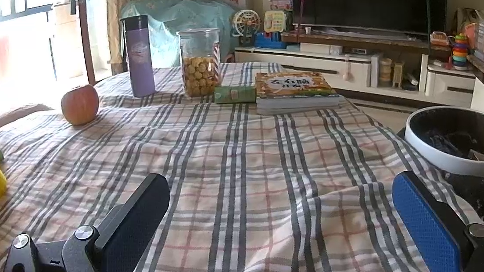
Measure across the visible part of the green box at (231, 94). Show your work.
Physical size ≈ 8.6 cm
Edges: (213, 95), (255, 93)
Size in pixels = √((255 − 213)² + (95 − 93)²) = 42 px
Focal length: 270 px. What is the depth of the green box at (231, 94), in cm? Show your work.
Distance from the camera = focal length × physical size / size in pixels = 270 × 8.6 / 42 = 55.3 cm
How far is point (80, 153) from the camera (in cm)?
33.6
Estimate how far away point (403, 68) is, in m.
1.789
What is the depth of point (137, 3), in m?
2.228
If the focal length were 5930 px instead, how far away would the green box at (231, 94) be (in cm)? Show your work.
Distance from the camera = focal length × physical size / size in pixels = 5930 × 8.6 / 42 = 1214.2 cm
